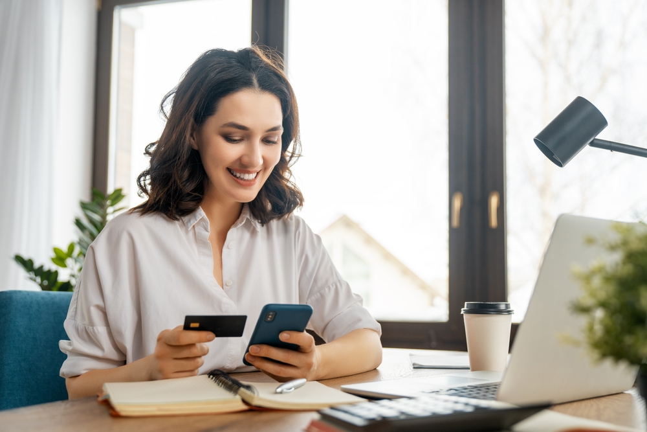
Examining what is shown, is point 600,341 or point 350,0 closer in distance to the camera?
point 600,341

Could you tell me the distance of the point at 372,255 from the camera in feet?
8.57

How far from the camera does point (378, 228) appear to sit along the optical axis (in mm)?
2613

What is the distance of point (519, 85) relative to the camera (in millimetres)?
2471

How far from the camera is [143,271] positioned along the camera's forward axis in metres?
1.25

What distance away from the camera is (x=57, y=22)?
287 cm

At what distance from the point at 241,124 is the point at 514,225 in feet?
4.88

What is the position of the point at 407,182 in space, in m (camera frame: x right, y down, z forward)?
(0.39, -0.15, 2.58)

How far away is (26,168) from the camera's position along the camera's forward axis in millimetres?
2770

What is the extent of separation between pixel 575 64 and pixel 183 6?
2.00m

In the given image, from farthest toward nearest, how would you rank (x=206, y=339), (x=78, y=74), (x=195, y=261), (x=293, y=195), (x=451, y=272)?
(x=78, y=74)
(x=451, y=272)
(x=293, y=195)
(x=195, y=261)
(x=206, y=339)

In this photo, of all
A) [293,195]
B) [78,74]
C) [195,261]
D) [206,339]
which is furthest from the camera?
[78,74]

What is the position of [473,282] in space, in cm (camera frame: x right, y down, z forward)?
(64, 28, 242)

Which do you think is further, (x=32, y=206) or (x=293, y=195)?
(x=32, y=206)

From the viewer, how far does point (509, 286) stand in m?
2.41

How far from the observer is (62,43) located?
9.71 feet

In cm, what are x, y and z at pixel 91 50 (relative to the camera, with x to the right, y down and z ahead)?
(-128, -91, 312)

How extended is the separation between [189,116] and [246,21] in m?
1.74

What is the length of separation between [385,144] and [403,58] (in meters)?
0.41

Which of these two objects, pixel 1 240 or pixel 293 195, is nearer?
pixel 293 195

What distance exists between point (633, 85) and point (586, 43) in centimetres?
26

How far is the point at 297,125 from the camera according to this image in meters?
1.62

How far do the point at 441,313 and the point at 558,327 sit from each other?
184 cm
